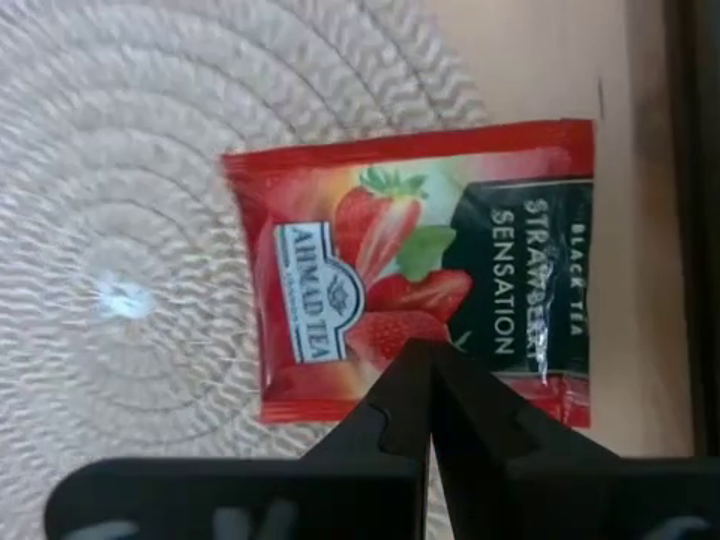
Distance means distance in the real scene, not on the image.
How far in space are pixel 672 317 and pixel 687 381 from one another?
0.016m

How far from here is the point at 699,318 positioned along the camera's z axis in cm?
10.2

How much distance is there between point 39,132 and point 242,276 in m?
0.065

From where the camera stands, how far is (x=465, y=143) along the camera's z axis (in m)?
0.100

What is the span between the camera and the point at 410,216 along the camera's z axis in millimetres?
102

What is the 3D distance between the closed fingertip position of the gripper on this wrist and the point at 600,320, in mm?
40

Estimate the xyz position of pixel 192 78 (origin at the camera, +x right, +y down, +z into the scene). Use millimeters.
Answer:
(-39, -45, 116)

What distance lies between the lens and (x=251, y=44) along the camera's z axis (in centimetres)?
11.2

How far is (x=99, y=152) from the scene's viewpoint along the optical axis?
124 millimetres

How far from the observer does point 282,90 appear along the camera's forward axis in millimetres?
112

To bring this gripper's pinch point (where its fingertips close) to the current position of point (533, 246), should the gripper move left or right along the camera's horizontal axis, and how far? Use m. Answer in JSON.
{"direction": "right", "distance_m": 0.020}

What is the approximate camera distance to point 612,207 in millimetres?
105

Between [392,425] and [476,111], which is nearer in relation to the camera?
[392,425]

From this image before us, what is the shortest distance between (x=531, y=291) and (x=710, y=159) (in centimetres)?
4.3

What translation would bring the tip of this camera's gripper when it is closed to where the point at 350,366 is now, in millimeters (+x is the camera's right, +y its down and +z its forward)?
(-18, 2, 1)

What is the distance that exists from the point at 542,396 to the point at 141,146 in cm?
11.0

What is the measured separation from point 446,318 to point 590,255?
1.40 inches

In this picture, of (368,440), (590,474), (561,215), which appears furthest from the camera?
(561,215)

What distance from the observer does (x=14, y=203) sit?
132mm

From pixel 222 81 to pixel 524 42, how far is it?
2.70 inches

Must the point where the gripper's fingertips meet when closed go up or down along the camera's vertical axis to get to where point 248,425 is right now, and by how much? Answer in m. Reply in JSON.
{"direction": "down", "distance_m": 0.020}

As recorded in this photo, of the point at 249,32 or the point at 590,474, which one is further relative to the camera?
the point at 249,32

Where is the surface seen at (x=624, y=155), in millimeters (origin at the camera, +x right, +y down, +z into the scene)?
(57, -25, 103)

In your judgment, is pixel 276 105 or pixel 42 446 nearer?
pixel 276 105

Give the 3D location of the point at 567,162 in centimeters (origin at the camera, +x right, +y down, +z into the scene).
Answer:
(4.1, -2.1, 9.5)

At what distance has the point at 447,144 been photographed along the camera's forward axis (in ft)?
0.332

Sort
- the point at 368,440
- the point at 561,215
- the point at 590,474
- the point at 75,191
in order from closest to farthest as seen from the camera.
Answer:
the point at 590,474 < the point at 368,440 < the point at 561,215 < the point at 75,191
